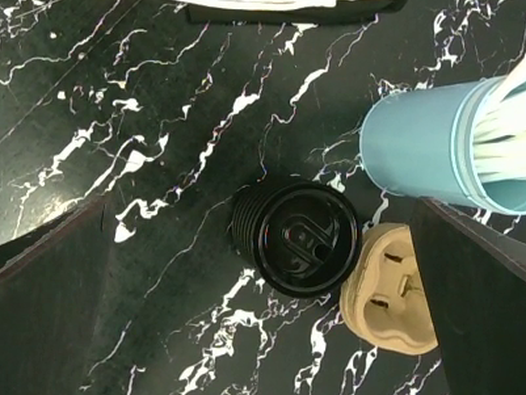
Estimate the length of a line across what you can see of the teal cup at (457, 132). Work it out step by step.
True span ≈ 9.8 cm
Endpoints: (450, 86), (469, 205)
Apparent span = √((469 − 450)² + (205 − 86)²) = 121 px
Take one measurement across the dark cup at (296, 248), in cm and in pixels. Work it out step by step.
True span ≈ 9.1 cm
Endpoints: (296, 179), (296, 297)
Apparent span = 297 − 179 = 118 px
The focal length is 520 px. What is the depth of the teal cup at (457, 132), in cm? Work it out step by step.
Distance = focal length × true span / apparent span = 520 × 9.8 / 121 = 42.1 cm
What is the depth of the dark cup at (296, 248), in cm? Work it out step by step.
Distance = focal length × true span / apparent span = 520 × 9.1 / 118 = 40.1 cm
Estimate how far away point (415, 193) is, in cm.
47.4
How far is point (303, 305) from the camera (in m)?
0.490
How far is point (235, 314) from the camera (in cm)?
46.8
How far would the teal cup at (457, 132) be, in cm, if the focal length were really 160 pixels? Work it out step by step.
Distance = focal length × true span / apparent span = 160 × 9.8 / 121 = 13.0 cm
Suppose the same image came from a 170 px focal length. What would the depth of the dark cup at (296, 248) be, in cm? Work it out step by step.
Distance = focal length × true span / apparent span = 170 × 9.1 / 118 = 13.1 cm
